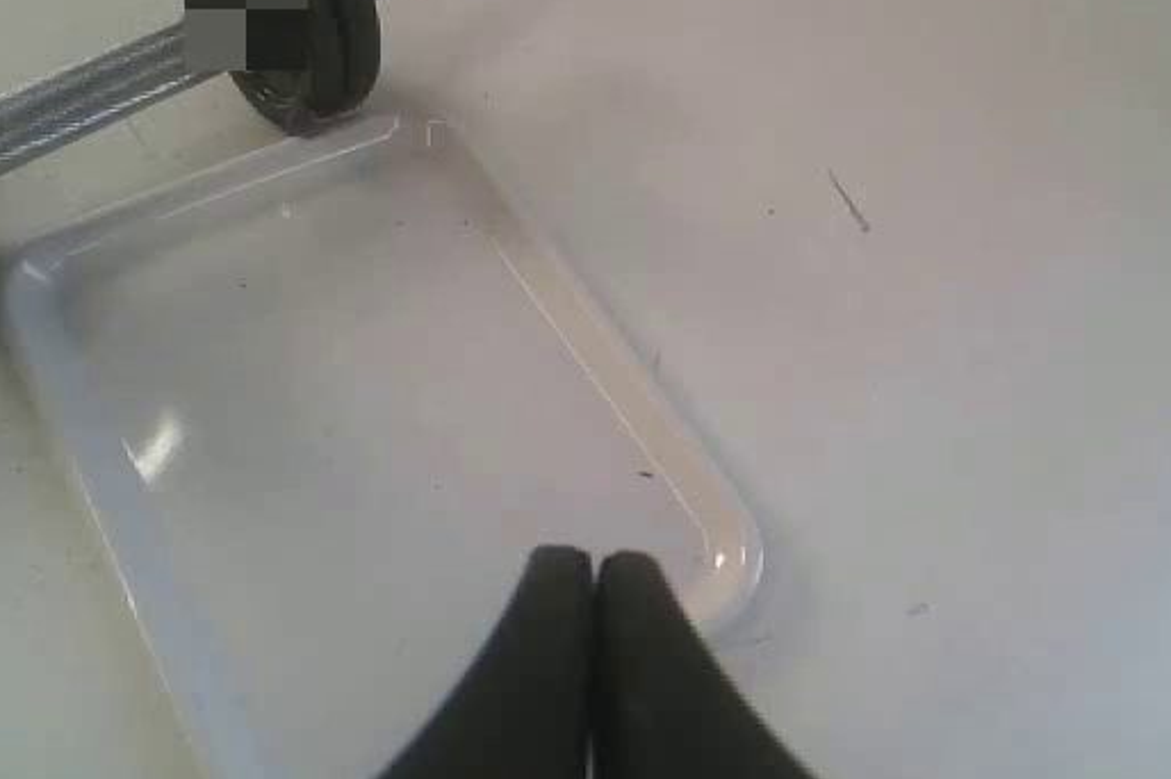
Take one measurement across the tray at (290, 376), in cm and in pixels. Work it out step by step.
Physical size ≈ 20.3 cm
Edge pixels: (117, 568), (607, 319)
Size in the image = √((607 - 117)² + (568 - 319)²) = 550 px
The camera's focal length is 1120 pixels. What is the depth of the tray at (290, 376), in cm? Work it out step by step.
Distance = focal length × physical size / size in the image = 1120 × 20.3 / 550 = 41.3 cm
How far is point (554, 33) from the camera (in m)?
0.56
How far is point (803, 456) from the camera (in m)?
0.44
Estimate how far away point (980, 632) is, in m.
0.40
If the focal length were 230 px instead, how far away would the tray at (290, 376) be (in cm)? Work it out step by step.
Distance = focal length × physical size / size in the image = 230 × 20.3 / 550 = 8.5 cm
